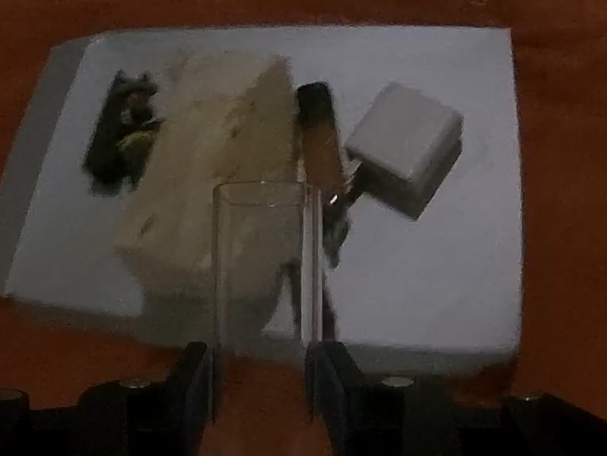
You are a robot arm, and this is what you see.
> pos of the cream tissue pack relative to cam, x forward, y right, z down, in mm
(328, -34, -36)
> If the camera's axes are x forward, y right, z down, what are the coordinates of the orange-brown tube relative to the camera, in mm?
(389, 30, -53)
